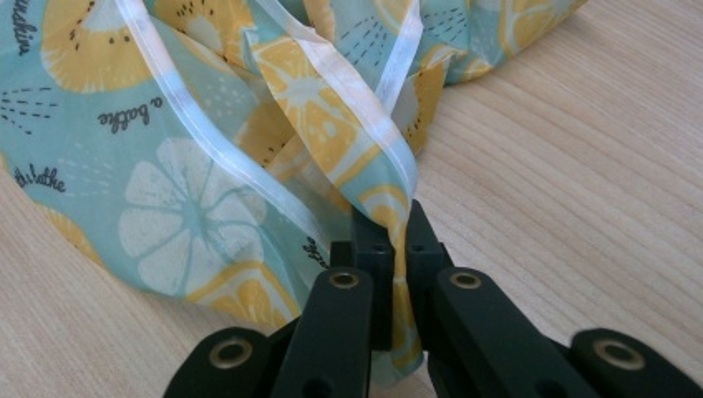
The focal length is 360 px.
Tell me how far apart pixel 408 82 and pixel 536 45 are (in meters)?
0.080

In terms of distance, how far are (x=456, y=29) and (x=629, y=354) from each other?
0.109 meters

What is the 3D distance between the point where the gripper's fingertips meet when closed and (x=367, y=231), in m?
0.028

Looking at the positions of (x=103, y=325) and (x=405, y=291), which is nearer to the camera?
(x=405, y=291)

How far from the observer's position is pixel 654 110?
0.138 metres

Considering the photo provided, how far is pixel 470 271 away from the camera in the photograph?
73mm

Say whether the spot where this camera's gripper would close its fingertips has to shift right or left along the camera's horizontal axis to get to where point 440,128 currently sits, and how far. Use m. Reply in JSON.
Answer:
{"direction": "right", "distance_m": 0.025}

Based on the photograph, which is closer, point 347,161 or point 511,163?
point 347,161

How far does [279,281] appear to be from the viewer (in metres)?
0.090

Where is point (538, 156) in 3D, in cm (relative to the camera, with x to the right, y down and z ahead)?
(6.9, -1.5, 13.2)

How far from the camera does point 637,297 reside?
0.376 feet

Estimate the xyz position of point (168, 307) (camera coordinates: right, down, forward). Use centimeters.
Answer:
(-5.3, 3.2, 10.5)

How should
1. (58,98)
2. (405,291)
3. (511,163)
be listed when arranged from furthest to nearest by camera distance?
(511,163) → (58,98) → (405,291)

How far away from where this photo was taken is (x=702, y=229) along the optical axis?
122 millimetres

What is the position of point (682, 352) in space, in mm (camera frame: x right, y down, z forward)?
(101, 47, 109)

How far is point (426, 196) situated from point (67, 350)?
124 mm

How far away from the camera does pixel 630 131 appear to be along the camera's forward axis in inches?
5.32

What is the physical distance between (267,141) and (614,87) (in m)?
0.137

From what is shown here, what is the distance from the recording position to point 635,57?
0.482 feet

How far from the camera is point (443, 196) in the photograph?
0.127m

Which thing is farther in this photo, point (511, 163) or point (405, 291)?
point (511, 163)

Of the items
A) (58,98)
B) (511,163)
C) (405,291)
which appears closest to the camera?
(405,291)

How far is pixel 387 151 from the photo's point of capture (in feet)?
0.268

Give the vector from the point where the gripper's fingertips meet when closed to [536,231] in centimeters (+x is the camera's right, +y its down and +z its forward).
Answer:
(5.4, 0.5, 1.0)

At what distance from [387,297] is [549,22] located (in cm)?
12.8

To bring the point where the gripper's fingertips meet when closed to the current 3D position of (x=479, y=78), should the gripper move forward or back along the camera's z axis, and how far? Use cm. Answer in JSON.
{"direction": "forward", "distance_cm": 3.2}

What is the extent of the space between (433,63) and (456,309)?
84 mm
